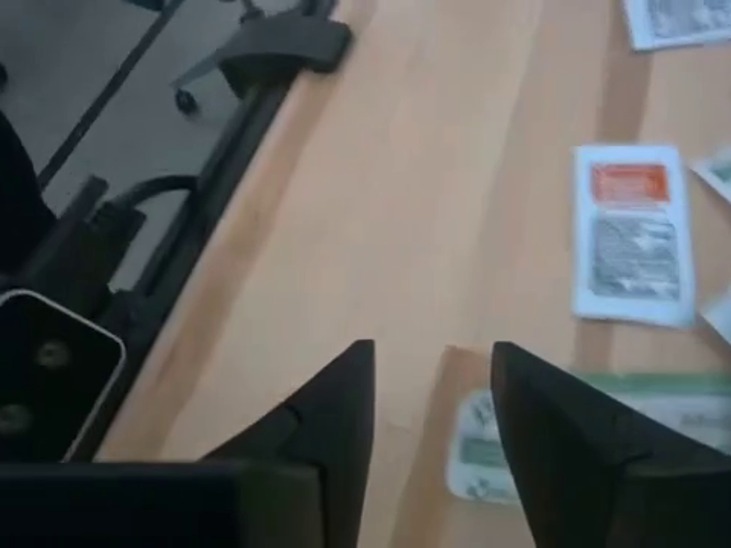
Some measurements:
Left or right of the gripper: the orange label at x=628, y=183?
right

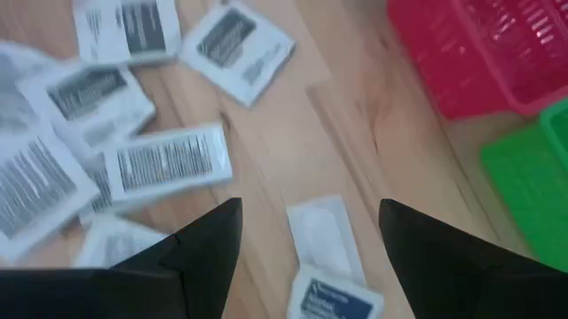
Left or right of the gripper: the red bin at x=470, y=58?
right

